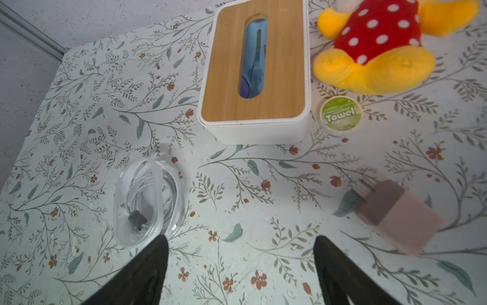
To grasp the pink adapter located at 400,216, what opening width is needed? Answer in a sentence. The breadth of the pink adapter located at 400,216 is about 4.4 cm.
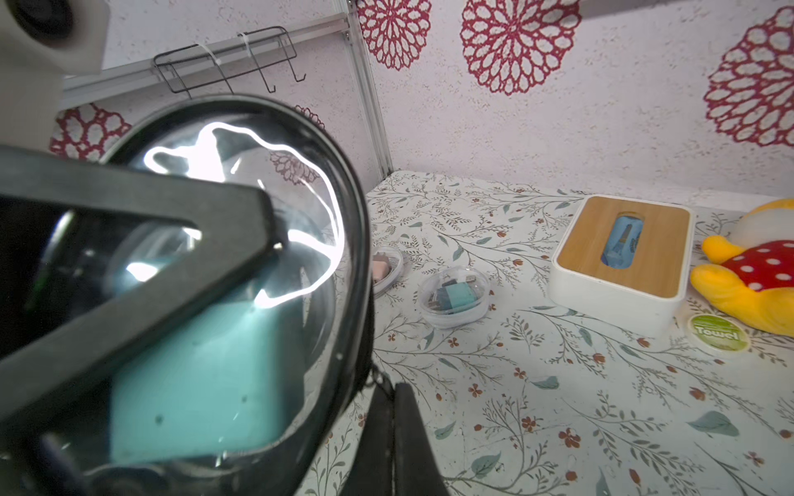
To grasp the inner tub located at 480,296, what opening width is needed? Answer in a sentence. The breadth of the inner tub located at 480,296 is about 10.6 cm.
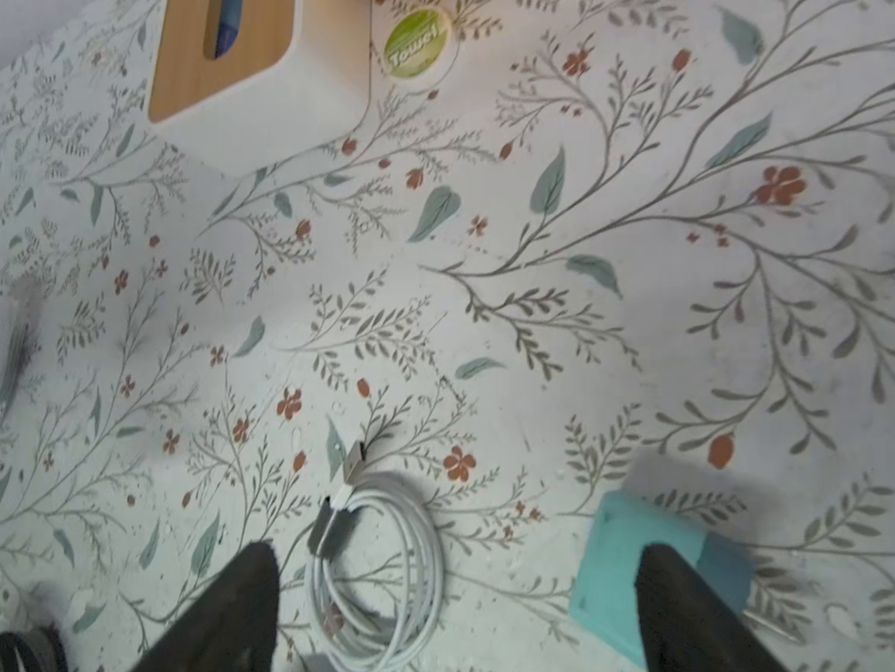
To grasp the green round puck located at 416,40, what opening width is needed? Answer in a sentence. The breadth of the green round puck located at 416,40 is about 4.2 cm.
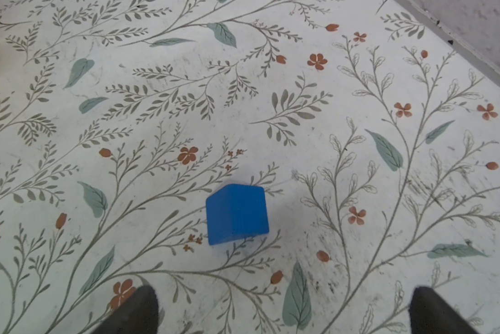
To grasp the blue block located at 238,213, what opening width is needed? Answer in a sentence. The breadth of the blue block located at 238,213 is about 4.0 cm.
